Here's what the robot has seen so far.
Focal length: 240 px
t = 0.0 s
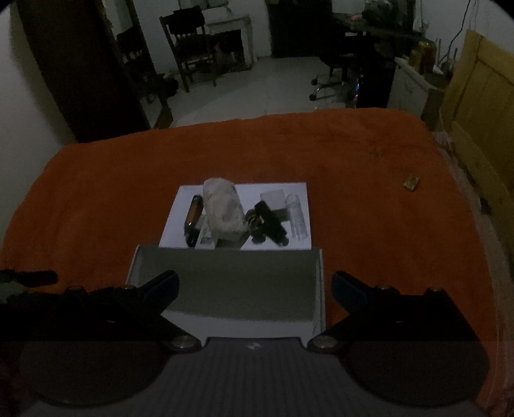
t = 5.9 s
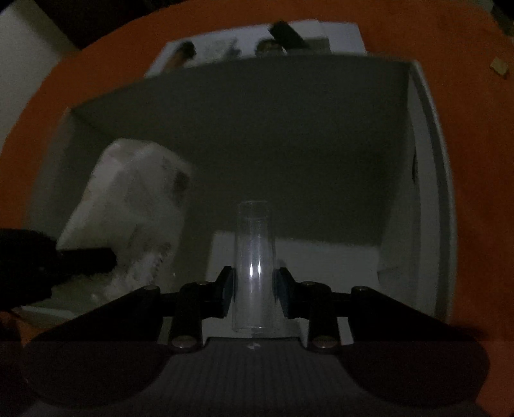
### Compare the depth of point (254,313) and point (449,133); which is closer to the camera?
Point (254,313)

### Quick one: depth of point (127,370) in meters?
0.044 meters

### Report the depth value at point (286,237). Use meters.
0.228 meters

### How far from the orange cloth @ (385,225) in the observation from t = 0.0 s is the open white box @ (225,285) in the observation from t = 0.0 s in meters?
0.432 meters

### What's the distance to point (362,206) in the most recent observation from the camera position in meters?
0.217 meters

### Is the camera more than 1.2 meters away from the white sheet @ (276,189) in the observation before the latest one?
No

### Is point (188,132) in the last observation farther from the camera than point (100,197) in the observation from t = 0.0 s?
No

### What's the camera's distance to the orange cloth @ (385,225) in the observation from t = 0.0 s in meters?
0.568 meters

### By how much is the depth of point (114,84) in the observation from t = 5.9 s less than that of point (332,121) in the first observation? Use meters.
0.422 meters

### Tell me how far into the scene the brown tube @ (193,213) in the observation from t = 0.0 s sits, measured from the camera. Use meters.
0.610 meters

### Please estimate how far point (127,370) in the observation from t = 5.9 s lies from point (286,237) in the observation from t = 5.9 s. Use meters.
0.194 meters

